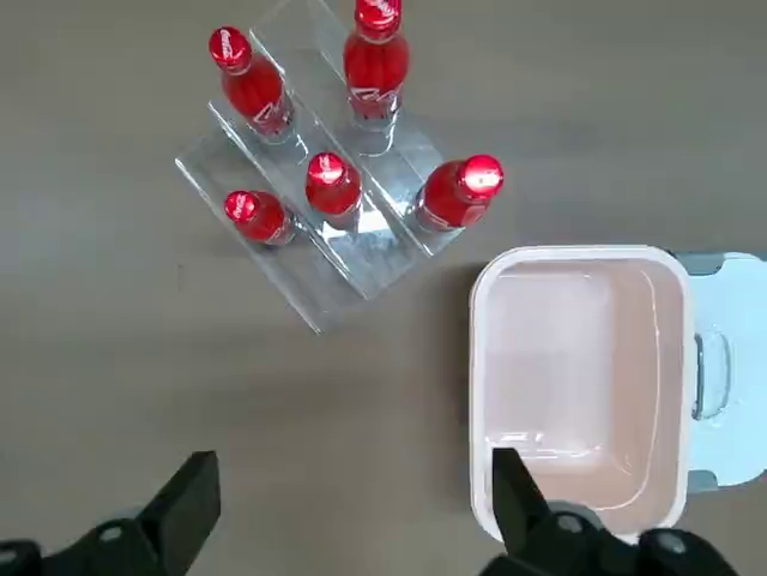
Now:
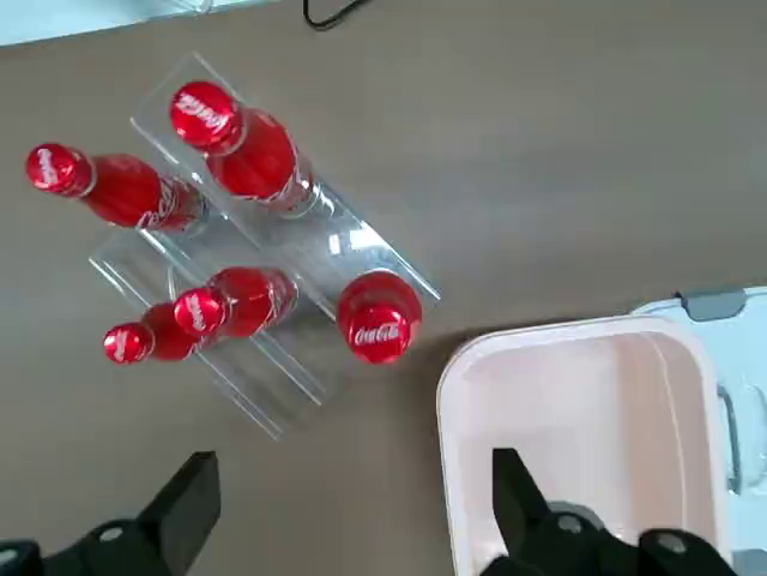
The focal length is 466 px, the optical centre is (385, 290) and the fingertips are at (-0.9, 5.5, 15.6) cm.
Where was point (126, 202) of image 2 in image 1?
[257, 92]
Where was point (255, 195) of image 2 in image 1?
[377, 88]
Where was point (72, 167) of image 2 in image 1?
[243, 48]
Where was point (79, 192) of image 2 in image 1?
[237, 71]
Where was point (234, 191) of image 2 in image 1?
[362, 83]
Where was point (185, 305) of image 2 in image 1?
[319, 164]
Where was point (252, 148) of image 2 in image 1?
[389, 46]
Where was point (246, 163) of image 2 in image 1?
[380, 58]
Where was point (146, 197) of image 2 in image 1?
[272, 91]
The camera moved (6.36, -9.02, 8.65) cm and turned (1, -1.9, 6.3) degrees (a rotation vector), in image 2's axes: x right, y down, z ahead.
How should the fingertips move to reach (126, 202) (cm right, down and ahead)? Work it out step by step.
Match in image 1: (257, 92)
Lens distortion: small
Without the rotation = (257, 92) rotated by (-1, 1.9, -6.3) degrees = (254, 117)
Shift in x = 254 − 126 = 128 px
Pixels from centre = 254 − 385 = -131 px
Depth = (focal length × move right − pixels from centre × move ahead) / shift = (466 × 6.36 − (-131) × 8.65) / 128 = (2963.76 − (-1133.15)) / 128 = 4096.91 / 128 = 32.0 cm
Right of the camera ≈ -18.0 cm
Down from the camera ≈ -6.1 cm
Offset = (right, down, depth) − fingertips = (-18.0, -6.1, 32.0) − (-0.9, 5.5, 15.6) = (-17.1, -11.6, 16.4) cm
Between the fingers? no
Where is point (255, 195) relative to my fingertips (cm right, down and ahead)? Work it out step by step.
Match in image 1: (377, 88)
Lens distortion: small
Without the rotation = (377, 88) rotated by (-1, 1.9, -6.3) degrees = (371, 99)
Shift in x = 371 − 255 = 116 px
Pixels from centre = 371 − 385 = -14 px
Depth = (focal length × move right − pixels from centre × move ahead) / shift = (466 × 6.36 − (-14) × 8.65) / 116 = (2963.76 − (-121.1)) / 116 = 3084.86 / 116 = 26.6 cm
Right of the camera = (x − centre x) × depth / focal length = (255 − 385) × 26.6 / 466 = -7.4 cm
Down from the camera = (y − centre y) × depth / focal length = (195 − 290) × 26.6 / 466 = -5.4 cm
Offset = (right, down, depth) − fingertips = (-7.4, -5.4, 26.6) − (-0.9, 5.5, 15.6) = (-6.5, -10.9, 11.0) cm
Between the fingers? no
